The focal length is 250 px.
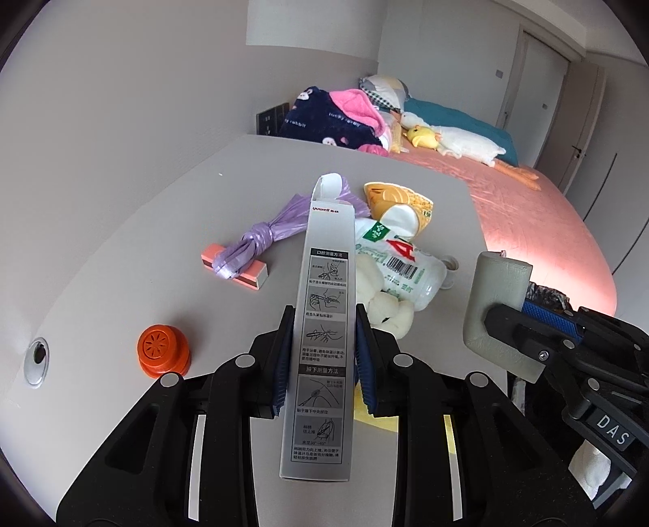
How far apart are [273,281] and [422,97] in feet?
9.750

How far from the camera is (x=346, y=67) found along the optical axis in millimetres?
1069

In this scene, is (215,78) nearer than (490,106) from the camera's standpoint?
Yes

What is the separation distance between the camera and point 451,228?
31.6 centimetres

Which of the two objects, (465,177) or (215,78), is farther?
(465,177)

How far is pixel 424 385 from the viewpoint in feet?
0.210

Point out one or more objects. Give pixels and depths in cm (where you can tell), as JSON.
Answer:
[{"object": "pink block", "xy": [239, 273], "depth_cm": 19.3}, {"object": "worktop", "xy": [122, 243], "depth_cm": 24.0}, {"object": "yellow corn snack bag", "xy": [406, 203]}, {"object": "white plastic bottle", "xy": [406, 268], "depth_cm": 20.7}, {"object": "long grey-white carton", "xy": [327, 324], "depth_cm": 10.0}, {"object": "knotted purple bag", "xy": [260, 239], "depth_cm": 21.6}]

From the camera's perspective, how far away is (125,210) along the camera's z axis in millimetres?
263

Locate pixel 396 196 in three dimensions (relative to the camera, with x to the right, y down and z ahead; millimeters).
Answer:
(90, -79, 306)

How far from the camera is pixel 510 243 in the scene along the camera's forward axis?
0.791m

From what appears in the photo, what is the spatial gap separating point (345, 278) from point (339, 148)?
415 millimetres

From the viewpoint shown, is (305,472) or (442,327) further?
(442,327)

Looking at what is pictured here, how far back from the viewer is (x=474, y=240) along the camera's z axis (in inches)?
11.97

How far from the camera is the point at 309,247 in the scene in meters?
0.122

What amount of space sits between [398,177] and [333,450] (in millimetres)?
408

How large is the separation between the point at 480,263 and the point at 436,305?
0.128 meters

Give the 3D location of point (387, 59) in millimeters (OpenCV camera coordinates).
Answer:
(675, -2183, 2039)

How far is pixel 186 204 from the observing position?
304 mm
